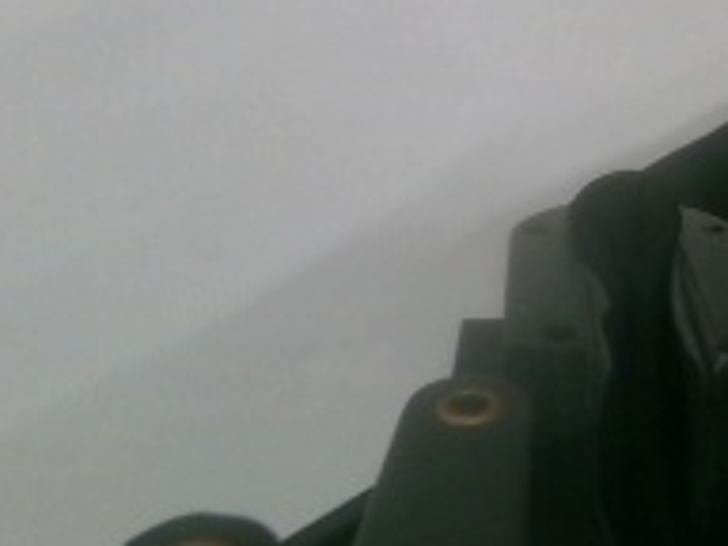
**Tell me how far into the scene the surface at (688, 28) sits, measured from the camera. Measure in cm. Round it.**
15 cm.

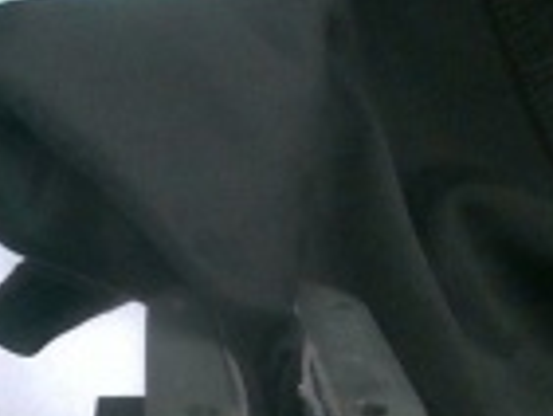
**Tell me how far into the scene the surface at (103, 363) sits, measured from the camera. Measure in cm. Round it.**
26 cm.

